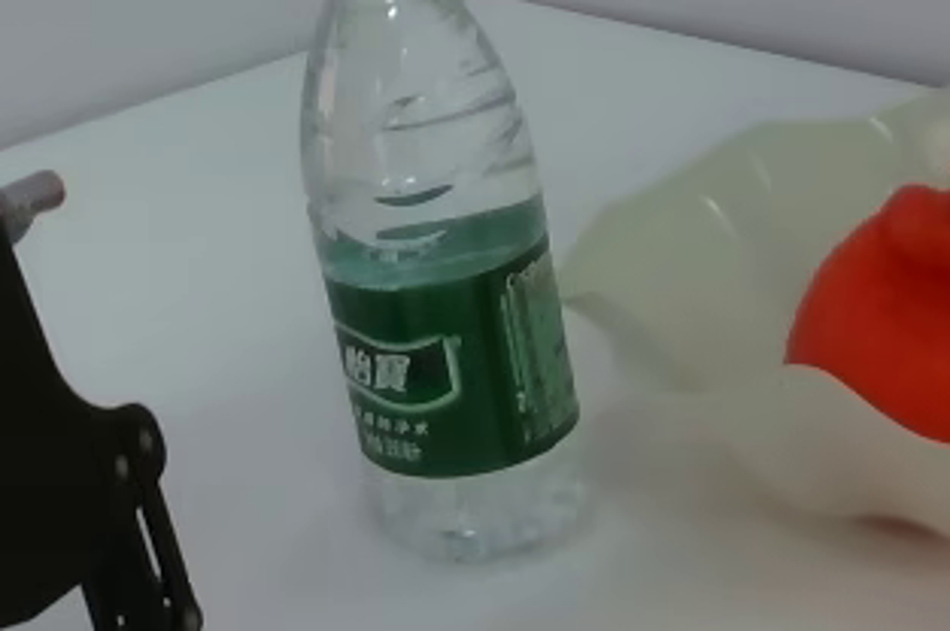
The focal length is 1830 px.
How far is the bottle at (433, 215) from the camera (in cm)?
45.8
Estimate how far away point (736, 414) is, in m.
0.425
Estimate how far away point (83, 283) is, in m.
0.749
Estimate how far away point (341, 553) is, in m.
0.496
